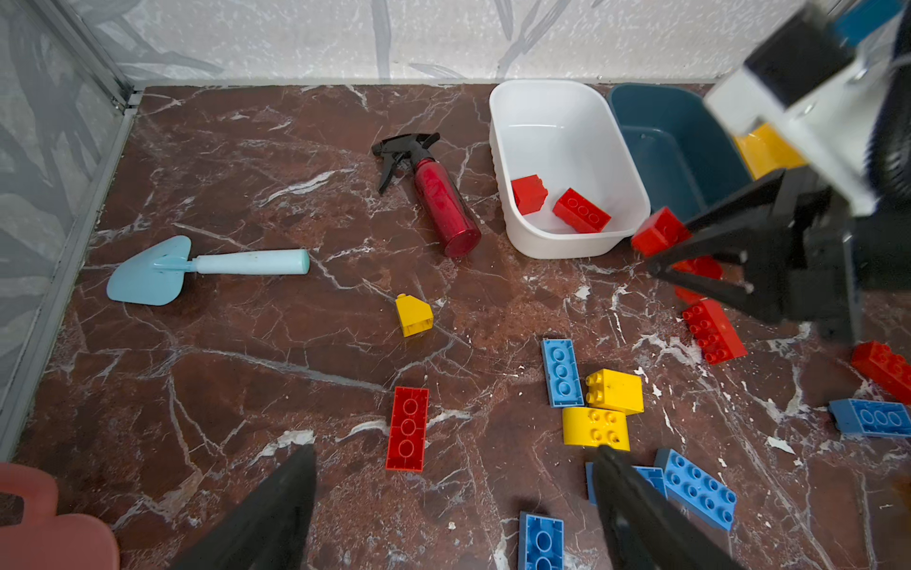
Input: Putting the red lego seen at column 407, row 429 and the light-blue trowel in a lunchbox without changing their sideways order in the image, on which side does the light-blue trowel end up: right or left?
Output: left
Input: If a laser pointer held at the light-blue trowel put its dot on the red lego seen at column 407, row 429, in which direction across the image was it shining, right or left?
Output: right
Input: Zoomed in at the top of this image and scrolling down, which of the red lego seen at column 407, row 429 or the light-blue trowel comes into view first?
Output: the light-blue trowel
